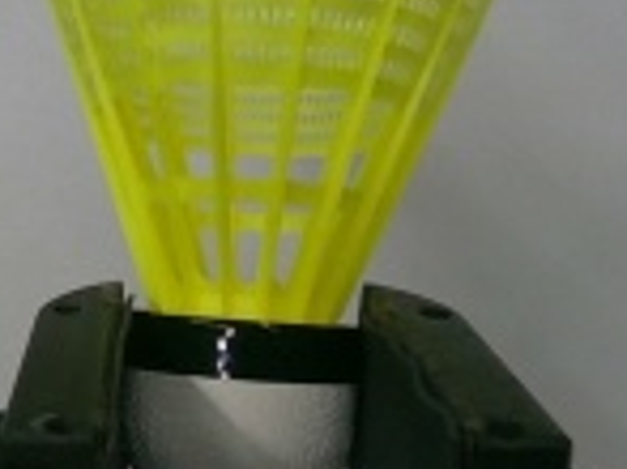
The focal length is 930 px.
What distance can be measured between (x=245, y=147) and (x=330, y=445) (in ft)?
0.099

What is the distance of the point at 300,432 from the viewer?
89 millimetres

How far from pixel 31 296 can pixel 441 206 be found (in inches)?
3.62

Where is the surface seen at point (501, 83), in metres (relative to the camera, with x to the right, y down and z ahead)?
(0.041, -0.034, 0.224)

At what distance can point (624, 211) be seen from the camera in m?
0.210

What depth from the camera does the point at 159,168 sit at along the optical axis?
89 millimetres

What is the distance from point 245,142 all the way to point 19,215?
5.27 inches

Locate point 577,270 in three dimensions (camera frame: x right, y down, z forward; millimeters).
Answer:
(53, 8, 204)

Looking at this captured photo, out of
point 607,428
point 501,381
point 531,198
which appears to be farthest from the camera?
point 531,198

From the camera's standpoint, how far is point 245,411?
8.7 cm

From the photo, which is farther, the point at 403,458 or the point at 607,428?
the point at 607,428

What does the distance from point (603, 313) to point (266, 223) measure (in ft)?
0.419

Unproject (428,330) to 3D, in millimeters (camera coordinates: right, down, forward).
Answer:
(11, 9, 92)

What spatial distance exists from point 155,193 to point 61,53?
0.491ft

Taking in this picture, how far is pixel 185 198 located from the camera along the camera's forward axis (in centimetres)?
9.0

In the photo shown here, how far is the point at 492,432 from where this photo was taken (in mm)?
76

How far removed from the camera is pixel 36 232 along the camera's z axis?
8.10 inches

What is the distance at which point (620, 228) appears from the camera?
0.208 m

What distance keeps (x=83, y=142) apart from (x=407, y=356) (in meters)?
0.147

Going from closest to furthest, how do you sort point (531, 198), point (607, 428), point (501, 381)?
point (501, 381)
point (607, 428)
point (531, 198)

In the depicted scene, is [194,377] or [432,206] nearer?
[194,377]

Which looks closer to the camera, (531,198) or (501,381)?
(501,381)

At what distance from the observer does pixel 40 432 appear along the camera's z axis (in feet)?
0.224
